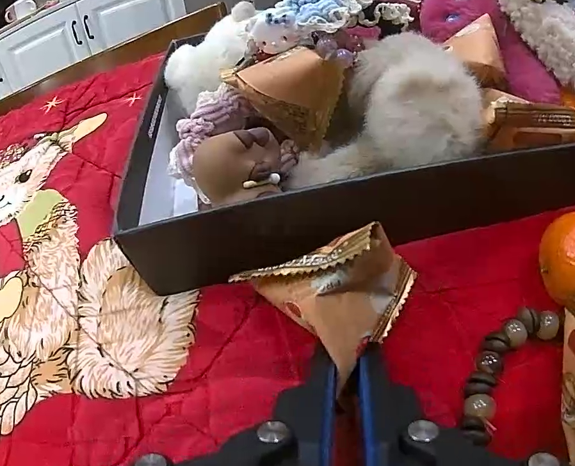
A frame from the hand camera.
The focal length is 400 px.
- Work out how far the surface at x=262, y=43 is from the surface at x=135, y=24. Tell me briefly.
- Around 1.509 m, point to point.
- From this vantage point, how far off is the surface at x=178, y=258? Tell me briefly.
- Roughly 0.140 m.
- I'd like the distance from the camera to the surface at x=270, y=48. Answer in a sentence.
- It's roughly 0.152 m from the lens.
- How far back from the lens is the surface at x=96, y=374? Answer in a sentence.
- It's roughly 0.134 m from the lens.
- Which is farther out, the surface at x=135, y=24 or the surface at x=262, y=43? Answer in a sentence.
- I'd go with the surface at x=135, y=24.
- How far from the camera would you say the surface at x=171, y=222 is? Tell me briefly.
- Looks like 0.128 m.
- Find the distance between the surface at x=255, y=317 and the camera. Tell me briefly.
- Somewhere near 0.141 m.
